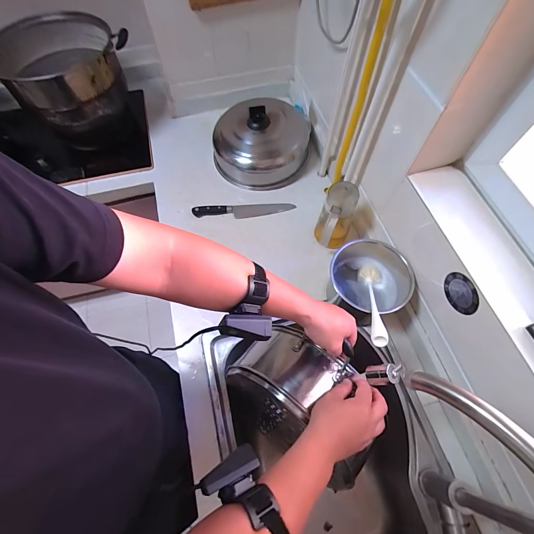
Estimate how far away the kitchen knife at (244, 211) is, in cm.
86.1
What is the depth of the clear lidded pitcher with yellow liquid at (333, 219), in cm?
73.4
